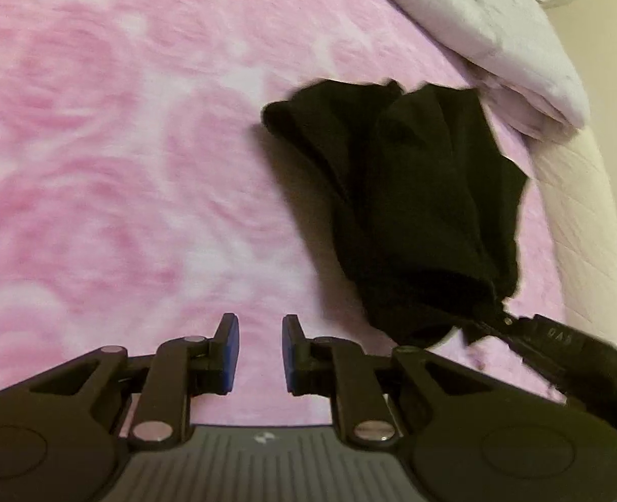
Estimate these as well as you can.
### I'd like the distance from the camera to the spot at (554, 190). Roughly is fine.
108 cm.

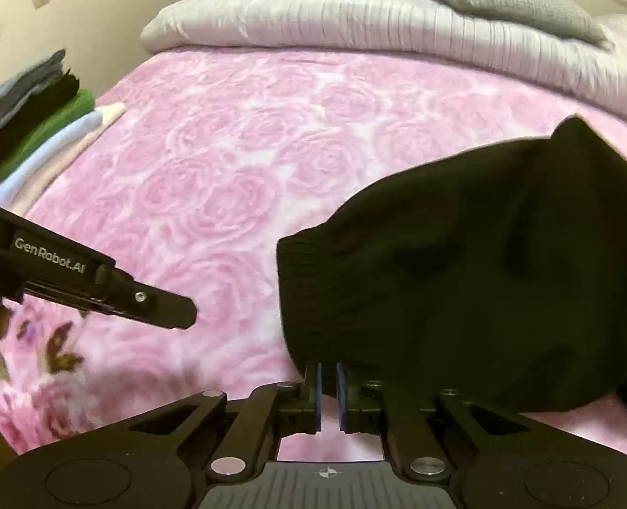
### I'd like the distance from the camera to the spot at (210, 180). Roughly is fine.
41 cm.

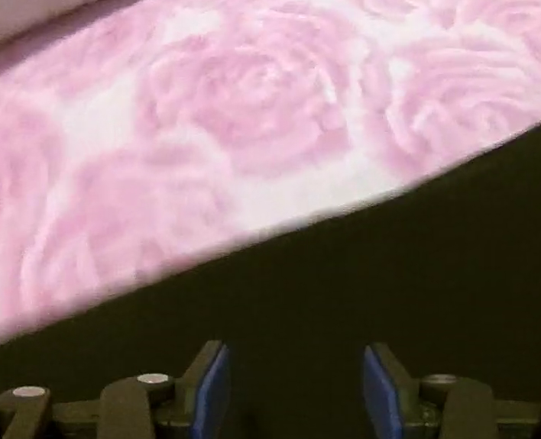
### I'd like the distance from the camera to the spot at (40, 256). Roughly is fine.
25 cm.

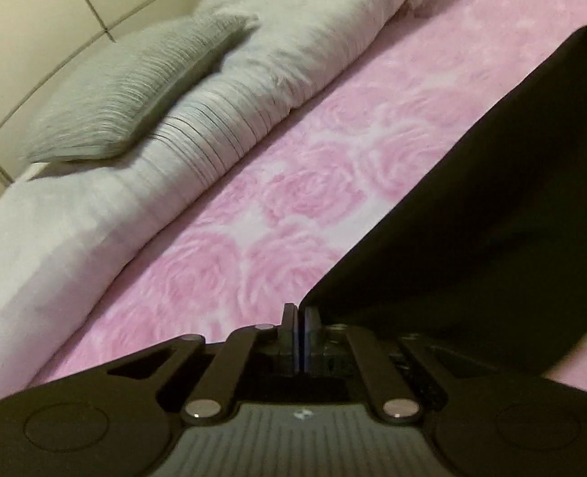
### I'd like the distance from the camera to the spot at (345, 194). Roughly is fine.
36 cm.

